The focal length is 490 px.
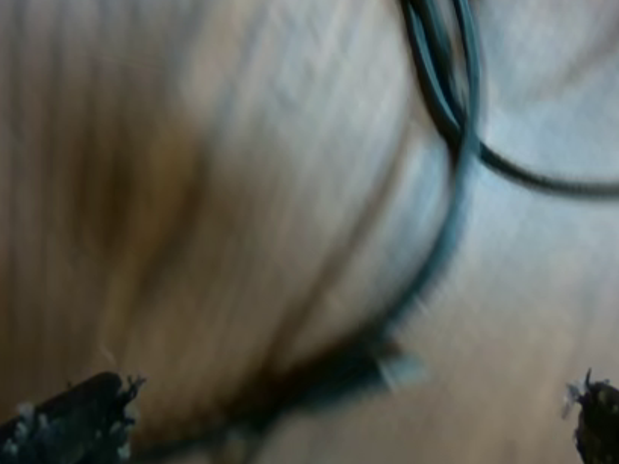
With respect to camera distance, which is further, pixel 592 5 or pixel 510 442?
pixel 510 442

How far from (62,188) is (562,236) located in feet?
0.50

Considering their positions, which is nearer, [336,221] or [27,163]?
[27,163]

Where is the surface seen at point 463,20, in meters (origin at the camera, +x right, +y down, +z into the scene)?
(0.041, -0.057, 0.127)

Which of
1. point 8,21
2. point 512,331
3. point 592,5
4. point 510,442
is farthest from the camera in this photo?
point 510,442

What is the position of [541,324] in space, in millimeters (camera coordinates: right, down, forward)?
(88, 35, 180)

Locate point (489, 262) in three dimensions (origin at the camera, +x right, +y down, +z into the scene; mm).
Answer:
(61, 10, 161)

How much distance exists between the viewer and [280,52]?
0.392ft

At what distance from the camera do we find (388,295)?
0.510 feet

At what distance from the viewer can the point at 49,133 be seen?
0.377ft

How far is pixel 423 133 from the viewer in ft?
0.45

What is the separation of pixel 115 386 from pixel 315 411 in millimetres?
87

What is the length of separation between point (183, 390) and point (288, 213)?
6.2 centimetres

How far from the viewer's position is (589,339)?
0.626 ft

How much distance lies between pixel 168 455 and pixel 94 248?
7.3 centimetres

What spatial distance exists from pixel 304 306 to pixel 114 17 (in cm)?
8.9

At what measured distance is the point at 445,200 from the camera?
0.15 meters

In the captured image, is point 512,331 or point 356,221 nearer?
point 356,221

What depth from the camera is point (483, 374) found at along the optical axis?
0.18 meters

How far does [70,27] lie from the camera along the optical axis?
0.355 ft

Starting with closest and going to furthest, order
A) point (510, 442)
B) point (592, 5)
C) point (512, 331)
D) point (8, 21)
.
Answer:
point (8, 21) → point (592, 5) → point (512, 331) → point (510, 442)

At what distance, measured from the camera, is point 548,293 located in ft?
0.57

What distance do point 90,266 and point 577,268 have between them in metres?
0.16
